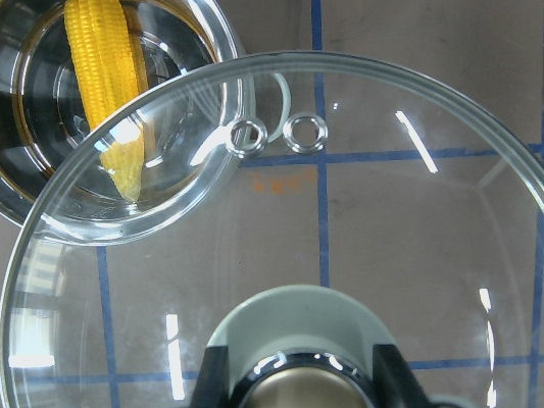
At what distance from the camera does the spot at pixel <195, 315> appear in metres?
0.478 metres
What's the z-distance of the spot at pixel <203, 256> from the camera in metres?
0.496 metres
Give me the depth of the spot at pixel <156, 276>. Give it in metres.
0.460 metres
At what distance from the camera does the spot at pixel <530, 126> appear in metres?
0.495 metres
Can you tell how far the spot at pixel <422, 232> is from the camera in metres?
0.500 metres
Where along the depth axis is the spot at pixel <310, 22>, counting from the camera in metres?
0.479 metres
